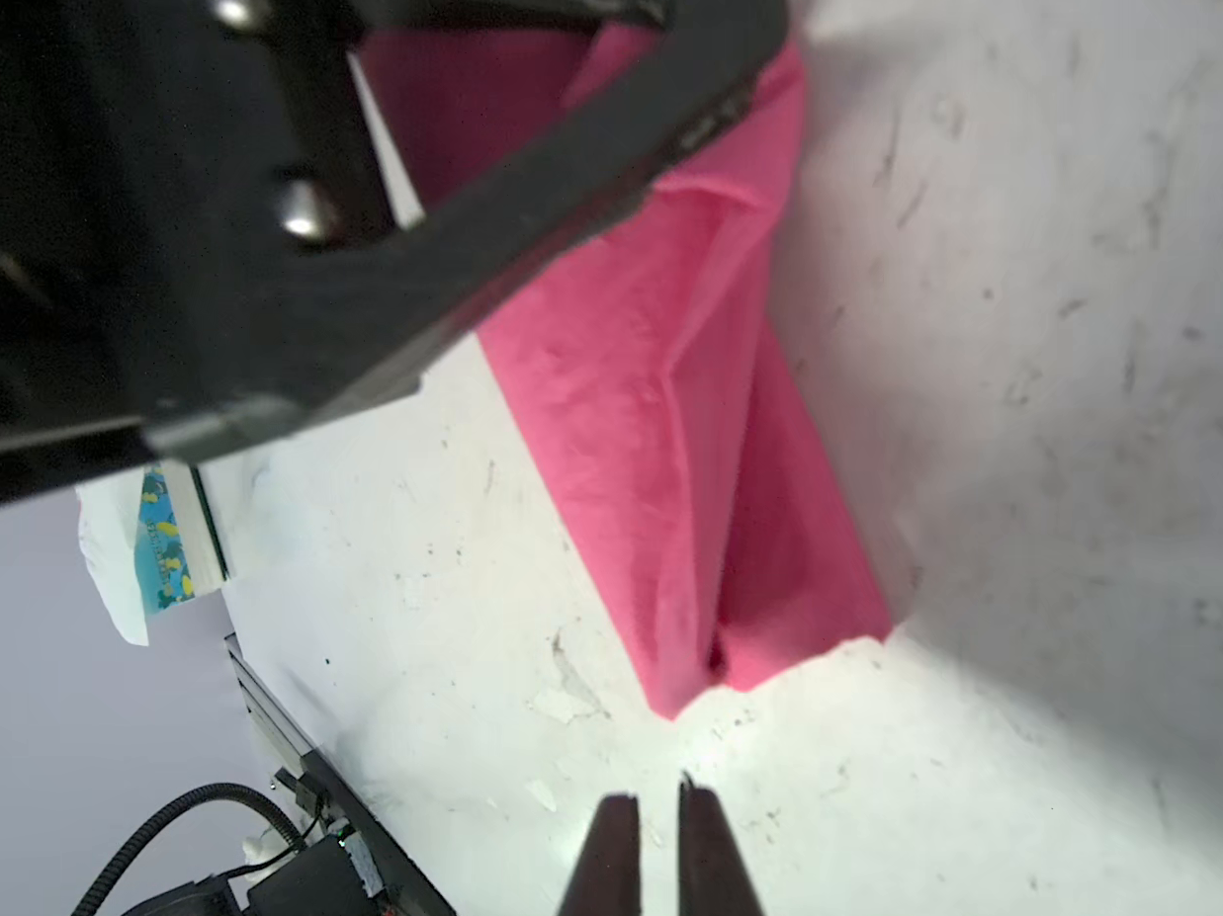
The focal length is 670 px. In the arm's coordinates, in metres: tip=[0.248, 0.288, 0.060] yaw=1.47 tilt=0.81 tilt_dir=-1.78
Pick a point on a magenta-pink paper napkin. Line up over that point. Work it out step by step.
Magenta-pink paper napkin: at (698, 446)
Going straight down, the gripper lands at: (809, 672)
Offset right in the picture ≈ -0.005 m
Offset up in the picture ≈ 0.048 m
Picture right, in the arm's axes = (cos(yaw), sin(yaw)) = (cos(1.47), sin(1.47)) = (0.101, 0.995)
Picture up, in the arm's axes = (-sin(yaw), cos(yaw)) = (-0.995, 0.101)
Move = offset right × picture right + offset up × picture up = -0.005 × (0.101, 0.995) + 0.048 × (-0.995, 0.101) = (-0.048, 0.000) m
Target = tip + move = (0.248, 0.288) + (-0.048, 0.000) = (0.200, 0.288) m
Distance to move = √((-0.048)² + 0.000²) = 0.048 m
Already lined up (within 0.02 m)? 0.048 ≥ 0.02, so no
